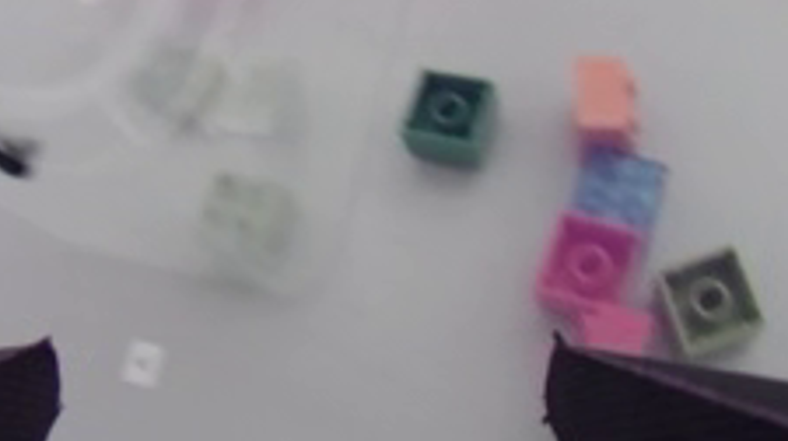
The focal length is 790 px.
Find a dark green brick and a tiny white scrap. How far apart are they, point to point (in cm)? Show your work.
Dark green brick: at (446, 113), depth ~ 32.0 cm
Tiny white scrap: at (148, 358), depth ~ 32.6 cm
Difference across the image ~ 16.1 cm
Depth difference = 32.6 - 32.0 = 0.6 cm
Straight-line distance = sqrt(difference across the image**2 + depth difference**2) = sqrt(16.1**2 + 0.6**2) = 16.1 cm
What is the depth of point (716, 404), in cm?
6.5
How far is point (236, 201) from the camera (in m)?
0.33
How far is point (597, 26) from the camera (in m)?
0.33
